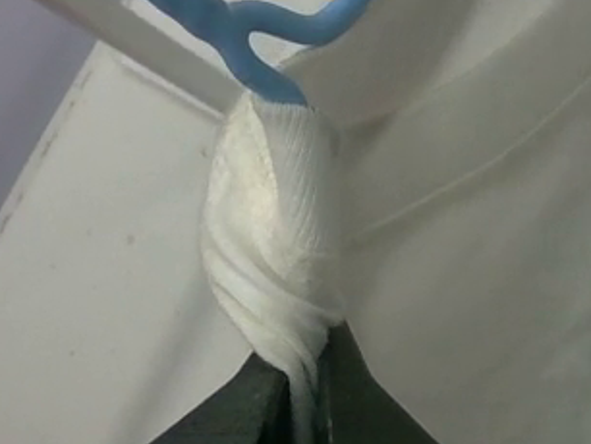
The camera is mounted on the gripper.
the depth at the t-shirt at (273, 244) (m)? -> Around 0.123 m.
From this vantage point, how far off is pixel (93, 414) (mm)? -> About 567 mm from the camera.
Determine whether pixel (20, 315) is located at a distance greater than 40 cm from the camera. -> yep
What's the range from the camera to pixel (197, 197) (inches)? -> Close to 23.0 in.
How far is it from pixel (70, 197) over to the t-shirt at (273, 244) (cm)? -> Close to 56.4 cm.
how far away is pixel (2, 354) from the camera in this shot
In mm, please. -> Approximately 636 mm.
